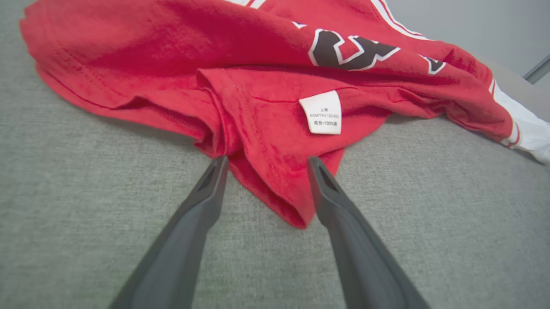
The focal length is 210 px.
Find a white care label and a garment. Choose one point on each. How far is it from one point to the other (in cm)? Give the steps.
White care label: pixel (321, 106), depth ≈ 13.5 cm
Garment: pixel (201, 69), depth ≈ 13.2 cm
Offset in the image plane ≈ 8.0 cm
Depth offset = 13.5 - 13.2 = 0.3 cm
Straight-line distance = sqrt(offset in the image plane^2 + depth offset^2) = sqrt(8.0^2 + 0.3^2) = 8.0 cm
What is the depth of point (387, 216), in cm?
12.4
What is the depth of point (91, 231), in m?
0.089
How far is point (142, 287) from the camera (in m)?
0.051
